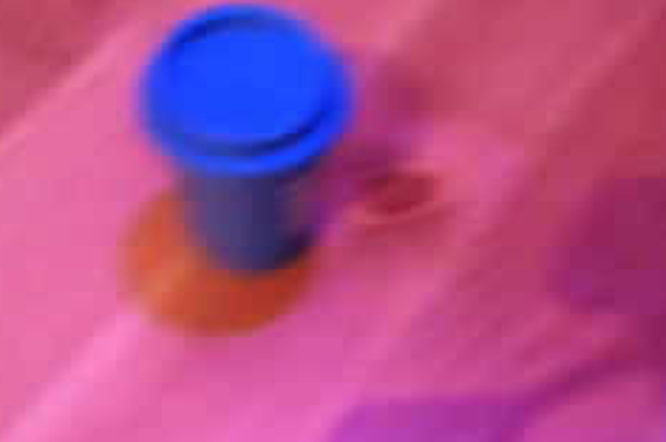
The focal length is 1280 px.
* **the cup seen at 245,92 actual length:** 5 cm
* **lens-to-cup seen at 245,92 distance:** 21 cm
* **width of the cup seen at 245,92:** 3 cm
